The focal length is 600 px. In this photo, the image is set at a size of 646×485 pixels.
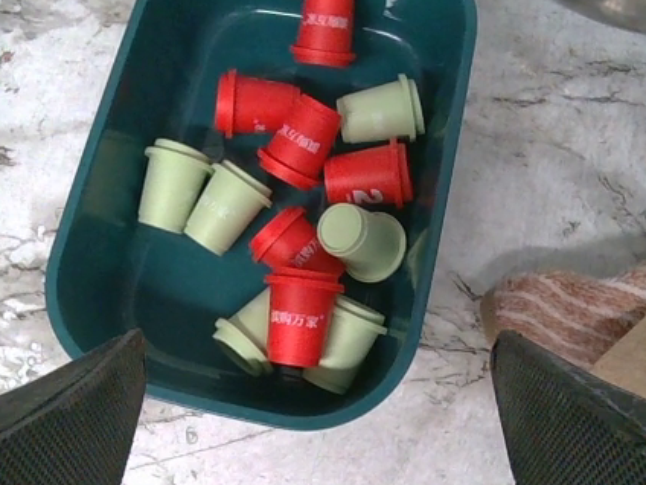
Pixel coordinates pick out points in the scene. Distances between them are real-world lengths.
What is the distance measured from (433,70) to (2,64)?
0.837 ft

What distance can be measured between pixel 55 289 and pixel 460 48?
214 mm

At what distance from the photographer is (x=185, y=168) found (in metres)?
0.306

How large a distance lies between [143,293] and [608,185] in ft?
0.861

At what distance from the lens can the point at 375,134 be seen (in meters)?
0.321

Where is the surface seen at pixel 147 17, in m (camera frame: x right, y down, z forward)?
(-0.086, -0.110, 0.299)

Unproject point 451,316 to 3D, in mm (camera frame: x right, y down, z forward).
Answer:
(69, 40, 316)

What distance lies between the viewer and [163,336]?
310 millimetres

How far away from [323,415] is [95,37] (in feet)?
0.885

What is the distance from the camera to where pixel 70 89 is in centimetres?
35.8

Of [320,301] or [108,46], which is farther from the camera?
[108,46]

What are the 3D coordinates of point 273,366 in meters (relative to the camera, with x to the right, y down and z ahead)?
(-0.025, 0.062, 0.296)

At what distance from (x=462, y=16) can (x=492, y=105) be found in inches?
2.77

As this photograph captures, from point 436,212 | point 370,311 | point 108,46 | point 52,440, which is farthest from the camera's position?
point 108,46

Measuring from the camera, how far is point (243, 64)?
1.163ft

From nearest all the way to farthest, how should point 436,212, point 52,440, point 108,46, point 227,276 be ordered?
point 52,440
point 436,212
point 227,276
point 108,46

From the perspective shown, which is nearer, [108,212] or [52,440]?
[52,440]

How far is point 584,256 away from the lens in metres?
0.323

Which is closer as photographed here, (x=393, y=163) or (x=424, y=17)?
(x=393, y=163)

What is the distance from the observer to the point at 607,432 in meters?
0.086

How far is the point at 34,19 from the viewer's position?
372 millimetres

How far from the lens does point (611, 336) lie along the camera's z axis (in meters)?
0.283

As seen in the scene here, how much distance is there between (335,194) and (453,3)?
0.110m
